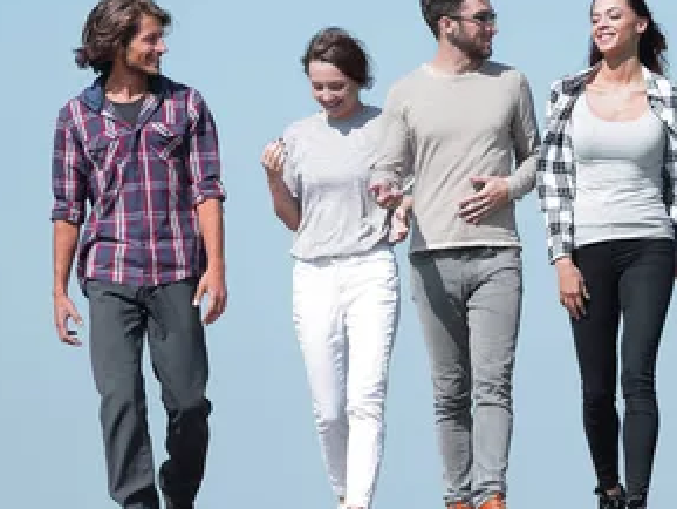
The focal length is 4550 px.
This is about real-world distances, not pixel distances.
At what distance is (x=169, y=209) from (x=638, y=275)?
198cm

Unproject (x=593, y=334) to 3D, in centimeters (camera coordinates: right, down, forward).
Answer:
(106, 33, 1892)

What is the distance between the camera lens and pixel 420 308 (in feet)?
64.8

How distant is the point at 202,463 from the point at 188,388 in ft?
1.29

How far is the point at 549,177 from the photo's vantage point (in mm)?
19166

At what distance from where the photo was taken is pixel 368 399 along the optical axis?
65.1ft

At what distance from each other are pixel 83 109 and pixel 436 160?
1.52 metres

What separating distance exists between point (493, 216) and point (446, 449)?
1.03 metres

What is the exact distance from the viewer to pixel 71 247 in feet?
63.4

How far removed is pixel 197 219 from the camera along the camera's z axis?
1918cm

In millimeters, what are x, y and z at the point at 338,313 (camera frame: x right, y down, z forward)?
(0, 259, 20127)

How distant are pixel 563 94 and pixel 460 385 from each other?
52.3 inches

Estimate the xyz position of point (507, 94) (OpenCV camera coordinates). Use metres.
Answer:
(0.72, -0.68, 19.51)

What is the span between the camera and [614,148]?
18953mm

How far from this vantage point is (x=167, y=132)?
62.7ft

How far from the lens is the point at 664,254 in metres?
18.8

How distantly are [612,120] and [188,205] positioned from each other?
1822 mm

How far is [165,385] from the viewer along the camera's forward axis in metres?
19.0
